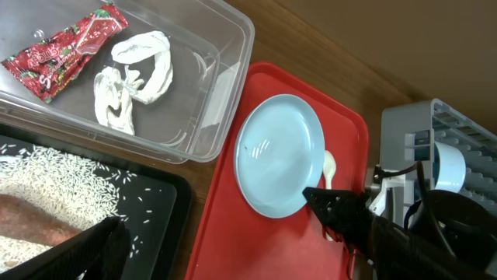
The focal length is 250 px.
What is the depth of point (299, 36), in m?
0.48
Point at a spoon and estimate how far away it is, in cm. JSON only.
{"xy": [330, 163], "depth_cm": 46.0}
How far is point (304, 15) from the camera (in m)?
0.48
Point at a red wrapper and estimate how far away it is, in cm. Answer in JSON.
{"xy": [49, 63], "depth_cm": 27.5}
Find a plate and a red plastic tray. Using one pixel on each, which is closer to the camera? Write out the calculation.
Plate: at (280, 140), depth ≈ 42.0 cm
Red plastic tray: at (251, 246), depth ≈ 37.1 cm
Depths: 37.1 < 42.0
Closer to the camera: red plastic tray
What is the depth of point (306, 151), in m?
0.44
